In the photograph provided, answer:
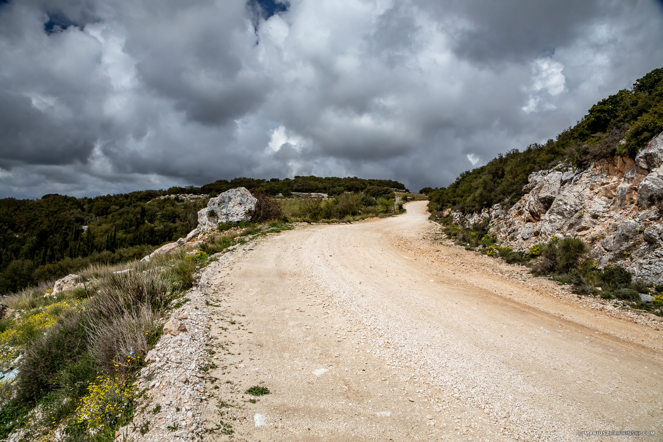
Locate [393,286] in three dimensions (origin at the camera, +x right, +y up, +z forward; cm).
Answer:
(177, -188, 822)

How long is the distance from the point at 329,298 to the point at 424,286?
9.39ft

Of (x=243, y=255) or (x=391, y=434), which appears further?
(x=243, y=255)

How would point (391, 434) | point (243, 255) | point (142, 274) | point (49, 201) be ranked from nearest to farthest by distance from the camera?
point (391, 434)
point (142, 274)
point (243, 255)
point (49, 201)

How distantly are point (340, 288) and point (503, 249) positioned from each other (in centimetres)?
760

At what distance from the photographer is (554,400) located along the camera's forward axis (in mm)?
3656

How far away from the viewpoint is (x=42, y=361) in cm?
464

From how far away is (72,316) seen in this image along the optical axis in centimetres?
577

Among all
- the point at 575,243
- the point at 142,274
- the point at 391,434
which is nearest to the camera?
the point at 391,434

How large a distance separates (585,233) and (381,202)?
1133 inches

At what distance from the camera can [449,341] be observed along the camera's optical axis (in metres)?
5.18

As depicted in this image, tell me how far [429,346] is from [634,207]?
321 inches

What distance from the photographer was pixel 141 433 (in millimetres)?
2975

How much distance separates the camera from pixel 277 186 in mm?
64000

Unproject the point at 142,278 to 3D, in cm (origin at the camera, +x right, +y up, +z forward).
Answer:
(-420, -128, 640)

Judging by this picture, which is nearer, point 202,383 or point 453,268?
point 202,383

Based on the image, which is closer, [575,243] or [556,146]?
[575,243]

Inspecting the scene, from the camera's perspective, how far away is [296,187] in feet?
210

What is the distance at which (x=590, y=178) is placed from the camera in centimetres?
1006

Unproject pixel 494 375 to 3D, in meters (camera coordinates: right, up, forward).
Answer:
(2.35, -2.23, 4.16)

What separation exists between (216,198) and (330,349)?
662 inches

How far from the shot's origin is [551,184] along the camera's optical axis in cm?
1155

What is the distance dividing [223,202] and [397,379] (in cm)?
1737
